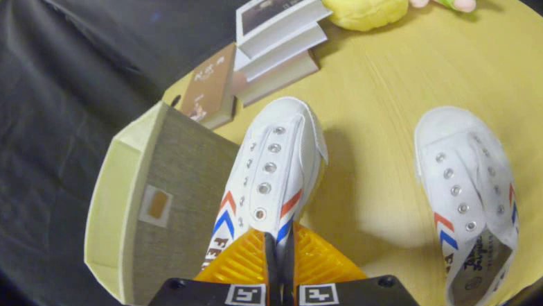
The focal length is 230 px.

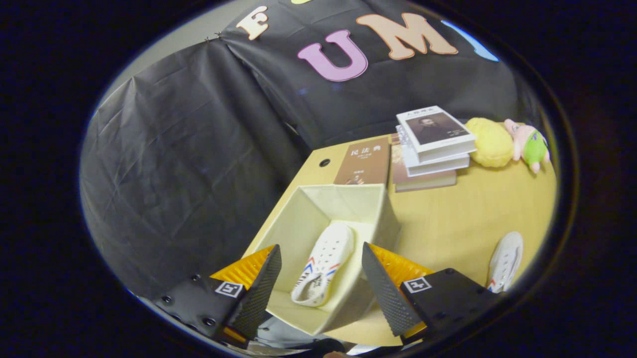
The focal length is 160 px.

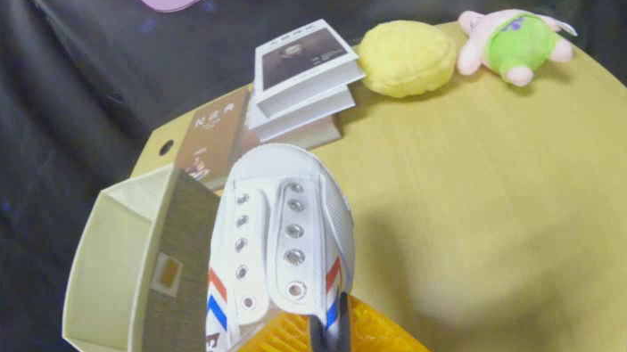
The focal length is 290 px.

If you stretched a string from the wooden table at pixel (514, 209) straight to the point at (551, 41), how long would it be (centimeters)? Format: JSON {"answer_cm": 30.4}
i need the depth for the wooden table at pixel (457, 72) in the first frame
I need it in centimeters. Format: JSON {"answer_cm": 20.6}
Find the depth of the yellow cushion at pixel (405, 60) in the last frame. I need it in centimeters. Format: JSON {"answer_cm": 38.1}
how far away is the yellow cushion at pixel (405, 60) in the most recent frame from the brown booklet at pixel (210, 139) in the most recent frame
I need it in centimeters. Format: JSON {"answer_cm": 39.6}
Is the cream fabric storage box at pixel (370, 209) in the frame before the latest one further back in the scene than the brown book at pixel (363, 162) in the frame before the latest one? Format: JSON {"answer": false}
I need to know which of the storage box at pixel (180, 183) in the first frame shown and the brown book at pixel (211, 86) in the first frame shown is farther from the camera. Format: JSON {"answer": "brown book"}
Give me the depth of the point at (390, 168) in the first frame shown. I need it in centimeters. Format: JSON {"answer_cm": 23.0}
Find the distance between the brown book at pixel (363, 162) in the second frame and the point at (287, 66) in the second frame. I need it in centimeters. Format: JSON {"answer_cm": 73.8}
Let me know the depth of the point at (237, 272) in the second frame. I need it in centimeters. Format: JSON {"answer_cm": 8.5}
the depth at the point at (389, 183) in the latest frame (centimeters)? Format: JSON {"answer_cm": 36.8}
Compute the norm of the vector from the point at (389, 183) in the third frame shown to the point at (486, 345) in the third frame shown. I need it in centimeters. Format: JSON {"answer_cm": 25.6}
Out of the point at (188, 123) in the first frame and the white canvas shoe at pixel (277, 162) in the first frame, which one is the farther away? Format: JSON {"answer": "point at (188, 123) in the first frame"}
